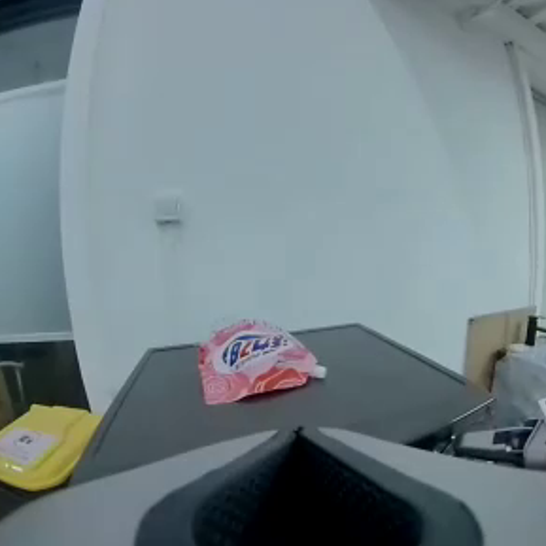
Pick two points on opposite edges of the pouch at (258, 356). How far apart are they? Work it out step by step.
Real size ≈ 21.3 cm
Opposite edges: (198, 372), (303, 345)
Apparent size = √((303 - 198)² + (372 - 345)²) = 108 px
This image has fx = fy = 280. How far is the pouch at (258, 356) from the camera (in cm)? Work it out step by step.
Depth = focal length × real size / apparent size = 280 × 21.3 / 108 = 55.2 cm
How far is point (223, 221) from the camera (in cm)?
95.3
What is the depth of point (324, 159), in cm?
100.4
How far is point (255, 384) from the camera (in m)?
0.469
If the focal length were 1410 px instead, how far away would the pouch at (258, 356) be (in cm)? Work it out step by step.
Depth = focal length × real size / apparent size = 1410 × 21.3 / 108 = 278.1 cm
